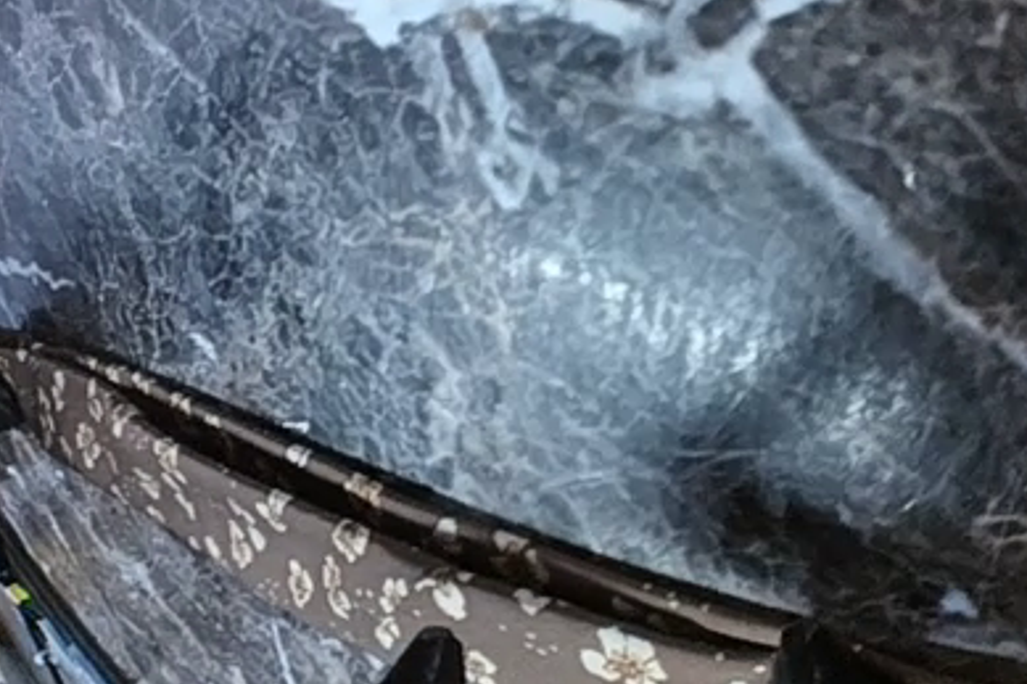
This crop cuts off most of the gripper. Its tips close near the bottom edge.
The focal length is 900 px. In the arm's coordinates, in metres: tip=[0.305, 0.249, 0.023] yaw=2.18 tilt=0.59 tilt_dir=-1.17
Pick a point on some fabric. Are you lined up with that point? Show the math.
Fabric: at (629, 669)
Spot straight below the gripper: (659, 629)
Gap right in the picture: about -0.004 m
Gap up in the picture: about -0.009 m
Picture right, in the arm's axes = (cos(yaw), sin(yaw)) = (cos(2.18), sin(2.18)) = (-0.572, 0.820)
Picture up, in the arm's axes = (-sin(yaw), cos(yaw)) = (-0.820, -0.572)
Move = gap right * picture right + gap up * picture up = -0.004 * (-0.572, 0.820) + (-0.009) * (-0.820, -0.572) = (0.010, 0.002) m
New position = tip + move = (0.305, 0.249) + (0.010, 0.002) = (0.315, 0.251) m
Distance to move = sqrt(0.010^2 + 0.002^2) = 0.010 m
Lined up (within 0.02 m)? 0.010 < 0.02, so yes
